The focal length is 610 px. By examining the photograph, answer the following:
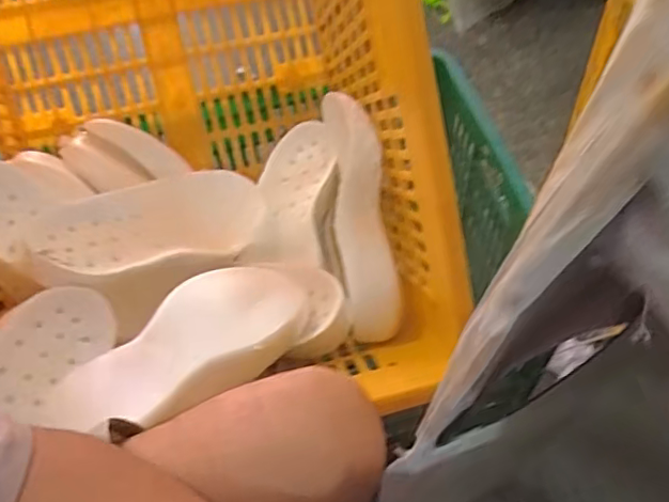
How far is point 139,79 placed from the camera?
84.7 cm

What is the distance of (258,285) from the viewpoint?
0.639m

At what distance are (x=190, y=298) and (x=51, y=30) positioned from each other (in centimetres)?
44.9

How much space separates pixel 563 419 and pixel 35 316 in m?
0.455

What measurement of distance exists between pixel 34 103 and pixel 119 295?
1.282ft

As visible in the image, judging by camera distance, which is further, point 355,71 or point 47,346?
point 355,71

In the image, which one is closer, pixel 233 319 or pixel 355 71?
pixel 233 319

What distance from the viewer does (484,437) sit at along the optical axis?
1.177ft

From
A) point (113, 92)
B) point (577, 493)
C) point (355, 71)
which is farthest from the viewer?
point (113, 92)

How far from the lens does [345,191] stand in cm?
64.0

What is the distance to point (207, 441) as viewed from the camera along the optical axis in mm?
326

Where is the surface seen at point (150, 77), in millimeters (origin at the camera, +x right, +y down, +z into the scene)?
(-254, -239, 841)

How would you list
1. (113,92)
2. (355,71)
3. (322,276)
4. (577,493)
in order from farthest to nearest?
(113,92), (355,71), (322,276), (577,493)

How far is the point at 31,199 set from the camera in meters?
0.615

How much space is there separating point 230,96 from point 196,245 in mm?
299

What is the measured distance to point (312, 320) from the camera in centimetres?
65.1

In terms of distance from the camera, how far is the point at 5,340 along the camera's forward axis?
0.537 m

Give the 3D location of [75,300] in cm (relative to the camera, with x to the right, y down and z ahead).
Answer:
(-24.3, 4.7, 57.3)

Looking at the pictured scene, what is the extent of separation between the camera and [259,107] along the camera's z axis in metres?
0.908

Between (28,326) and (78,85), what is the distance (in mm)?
424

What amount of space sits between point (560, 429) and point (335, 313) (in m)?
0.251

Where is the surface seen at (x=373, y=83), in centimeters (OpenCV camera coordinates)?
(4.2, -18.1, 66.1)

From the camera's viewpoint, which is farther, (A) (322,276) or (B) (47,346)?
(A) (322,276)
